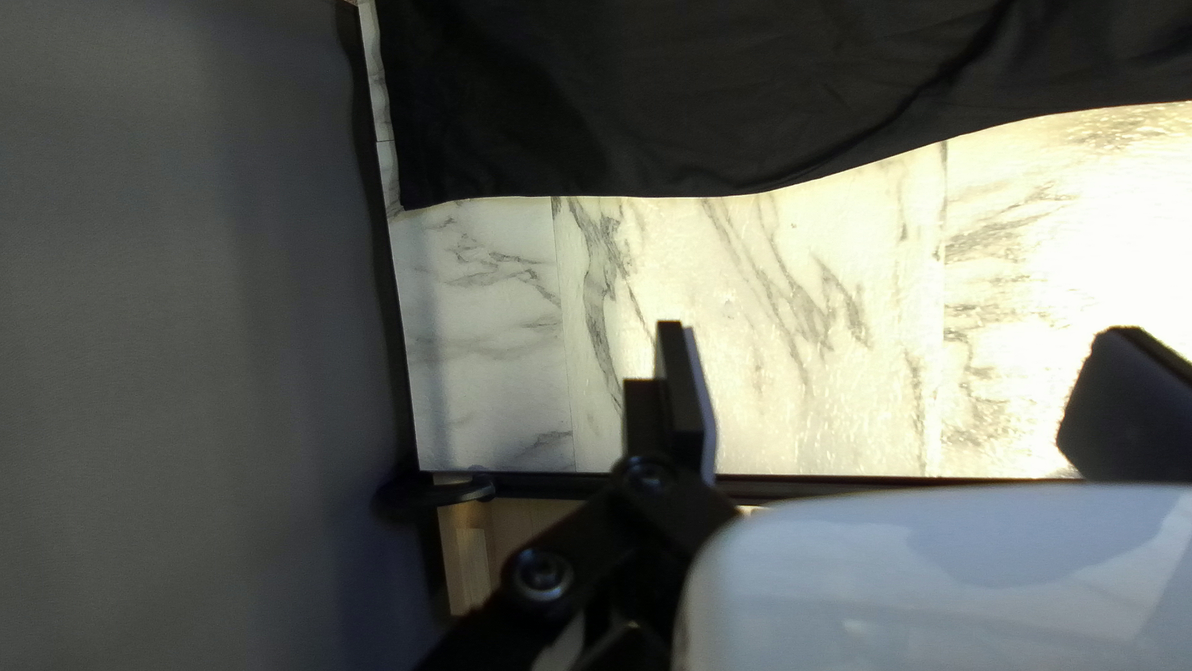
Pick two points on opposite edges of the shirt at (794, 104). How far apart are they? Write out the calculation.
Physical size ≈ 55.9 cm
Edges: (391, 104), (1130, 104)
Apparent size = 1130 - 391 = 739 px
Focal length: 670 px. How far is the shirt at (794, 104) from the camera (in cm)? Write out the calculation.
Distance from the camera = focal length * physical size / apparent size = 670 * 55.9 / 739 = 50.7 cm
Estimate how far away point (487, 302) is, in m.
0.60
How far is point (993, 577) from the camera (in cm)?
6.7
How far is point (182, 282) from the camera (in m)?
0.43
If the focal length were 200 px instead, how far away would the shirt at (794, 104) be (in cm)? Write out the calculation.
Distance from the camera = focal length * physical size / apparent size = 200 * 55.9 / 739 = 15.1 cm
